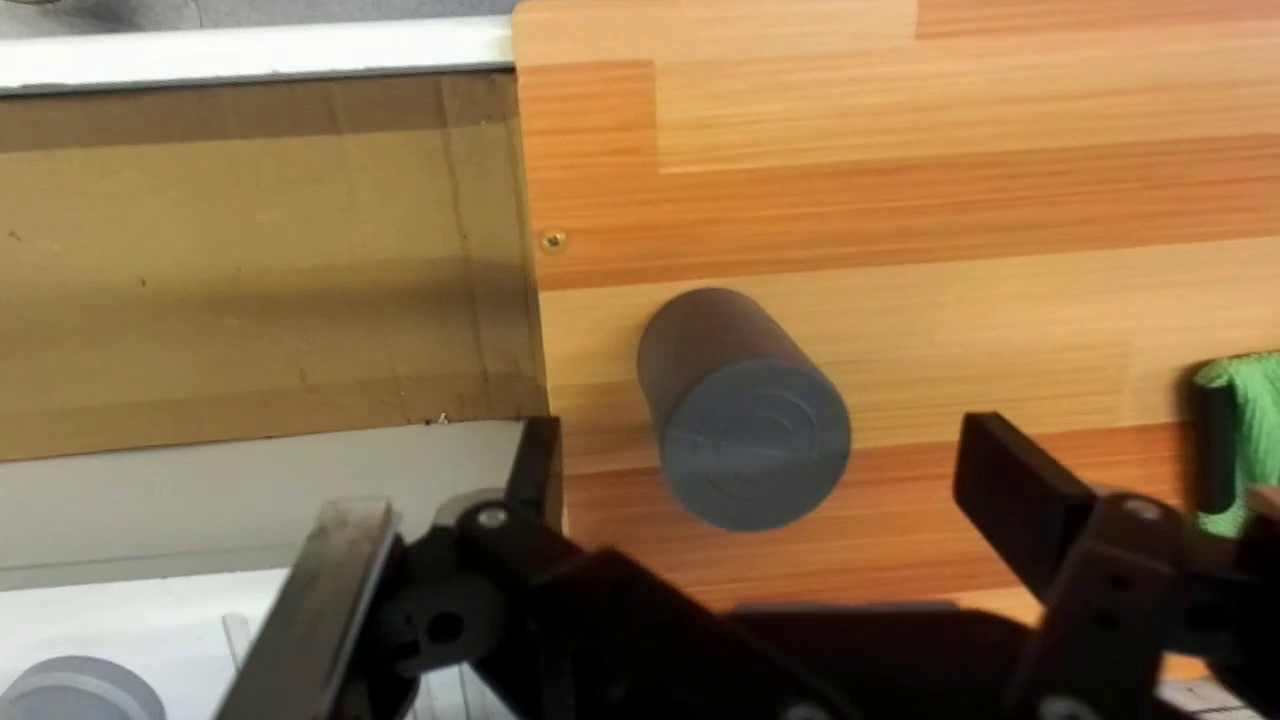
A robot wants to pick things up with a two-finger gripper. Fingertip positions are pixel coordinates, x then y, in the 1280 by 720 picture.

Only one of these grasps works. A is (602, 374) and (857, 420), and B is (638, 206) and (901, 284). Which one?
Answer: A

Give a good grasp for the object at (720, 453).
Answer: [[617, 450], [850, 342]]

